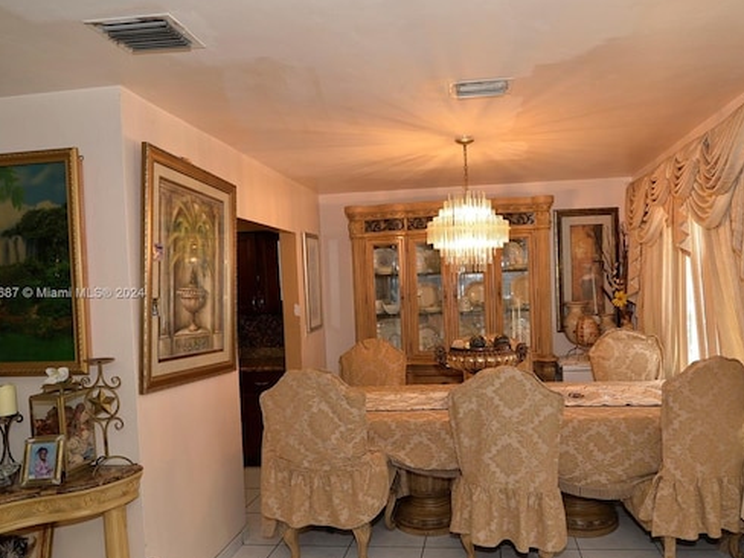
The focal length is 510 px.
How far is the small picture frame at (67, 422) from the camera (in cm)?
217.2
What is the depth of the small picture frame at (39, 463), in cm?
206.8
